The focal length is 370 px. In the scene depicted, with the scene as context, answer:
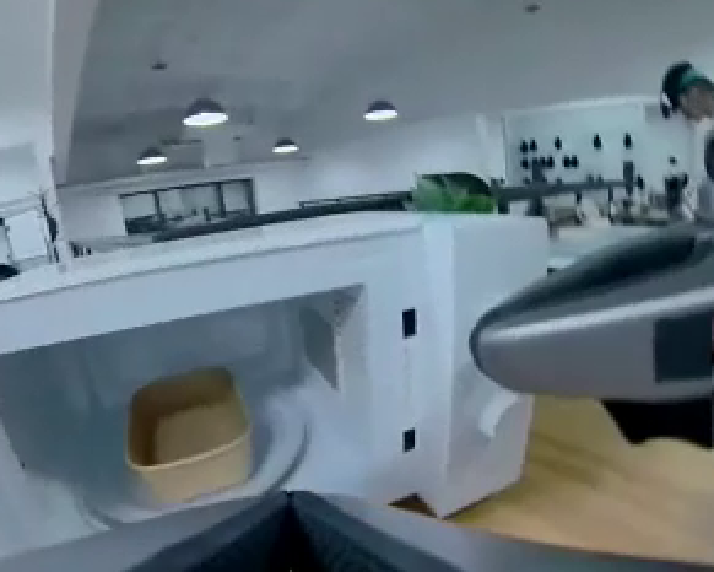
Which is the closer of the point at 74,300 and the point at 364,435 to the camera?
the point at 74,300

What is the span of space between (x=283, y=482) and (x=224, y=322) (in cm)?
25.5

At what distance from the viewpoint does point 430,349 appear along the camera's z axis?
27.1cm

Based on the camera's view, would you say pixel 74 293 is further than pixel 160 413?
No

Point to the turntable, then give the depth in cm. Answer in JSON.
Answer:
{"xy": [261, 457], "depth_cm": 31.8}

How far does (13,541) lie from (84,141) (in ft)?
21.253

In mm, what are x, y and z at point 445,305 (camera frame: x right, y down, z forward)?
(60, 13, 252)

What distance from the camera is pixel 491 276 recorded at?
0.253 meters

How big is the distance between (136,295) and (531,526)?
1.221 feet

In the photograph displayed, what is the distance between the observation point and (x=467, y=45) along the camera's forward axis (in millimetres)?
4819

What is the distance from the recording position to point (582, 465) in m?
0.365

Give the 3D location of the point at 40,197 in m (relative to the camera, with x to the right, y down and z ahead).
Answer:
(-3.844, -1.177, 3.503)

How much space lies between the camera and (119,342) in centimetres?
41.0

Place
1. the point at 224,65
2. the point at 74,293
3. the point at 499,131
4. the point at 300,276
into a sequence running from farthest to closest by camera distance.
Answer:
the point at 499,131, the point at 224,65, the point at 300,276, the point at 74,293

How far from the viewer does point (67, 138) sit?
306.8 centimetres

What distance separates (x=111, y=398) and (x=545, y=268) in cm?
50.9

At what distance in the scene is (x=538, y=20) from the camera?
166.14 inches

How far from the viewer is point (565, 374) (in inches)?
4.46

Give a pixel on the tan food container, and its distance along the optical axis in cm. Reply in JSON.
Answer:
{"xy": [185, 433], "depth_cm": 34.9}
